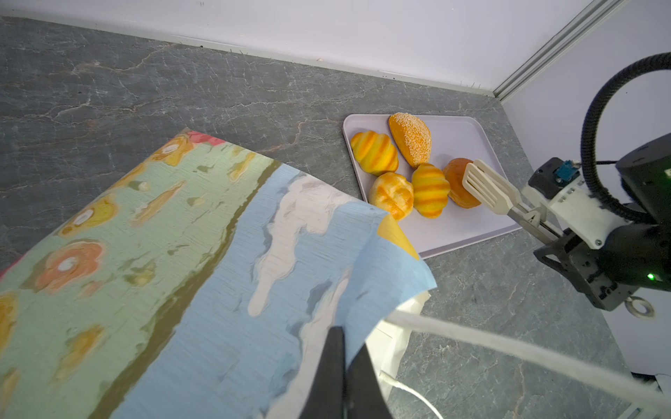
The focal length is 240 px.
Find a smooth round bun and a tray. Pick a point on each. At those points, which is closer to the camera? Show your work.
Smooth round bun: pixel (392, 197), depth ≈ 36.7 cm
Tray: pixel (462, 227), depth ≈ 45.4 cm
Depths: 36.7 < 45.4
Closer to the camera: smooth round bun
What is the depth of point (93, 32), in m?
0.339
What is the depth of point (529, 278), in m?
0.475
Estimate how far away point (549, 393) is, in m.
0.394
